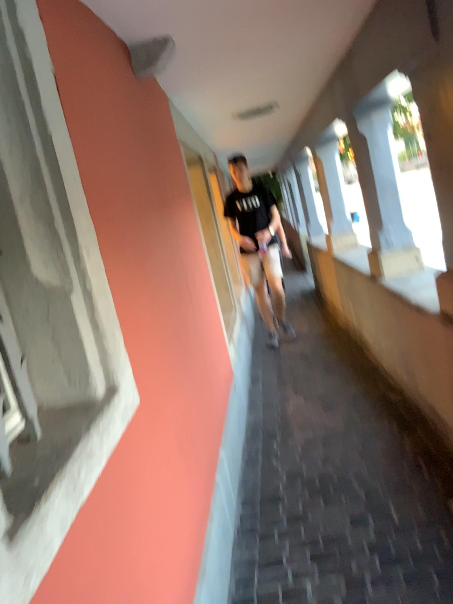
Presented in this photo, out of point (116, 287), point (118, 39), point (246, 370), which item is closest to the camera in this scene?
point (116, 287)

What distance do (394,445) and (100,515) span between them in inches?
82.1

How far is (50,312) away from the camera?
4.18ft

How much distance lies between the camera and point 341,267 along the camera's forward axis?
495 centimetres

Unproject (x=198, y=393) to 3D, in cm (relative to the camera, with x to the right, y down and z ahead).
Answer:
(-12, 39, 233)

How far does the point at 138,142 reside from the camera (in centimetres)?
206

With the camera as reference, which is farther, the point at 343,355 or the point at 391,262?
the point at 343,355

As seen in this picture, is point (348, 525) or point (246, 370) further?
point (246, 370)

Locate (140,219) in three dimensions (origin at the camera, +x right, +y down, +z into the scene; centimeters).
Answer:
(-30, -29, 187)

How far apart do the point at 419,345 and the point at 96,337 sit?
2006 mm

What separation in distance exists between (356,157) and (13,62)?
286 cm

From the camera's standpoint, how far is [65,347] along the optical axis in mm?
1283

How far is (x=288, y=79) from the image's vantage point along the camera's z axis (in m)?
3.43

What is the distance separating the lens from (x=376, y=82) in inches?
107

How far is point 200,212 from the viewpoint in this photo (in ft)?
14.3

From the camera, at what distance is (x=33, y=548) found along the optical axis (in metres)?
0.82

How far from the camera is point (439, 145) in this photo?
7.11ft

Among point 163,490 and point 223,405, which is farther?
point 223,405

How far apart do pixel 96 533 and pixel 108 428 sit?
9.6 inches

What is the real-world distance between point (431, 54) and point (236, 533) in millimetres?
2061

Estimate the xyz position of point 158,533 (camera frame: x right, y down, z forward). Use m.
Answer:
(-0.18, 0.60, 1.40)

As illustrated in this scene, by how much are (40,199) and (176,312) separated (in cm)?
101

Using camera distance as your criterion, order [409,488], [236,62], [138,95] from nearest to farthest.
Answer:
1. [138,95]
2. [409,488]
3. [236,62]
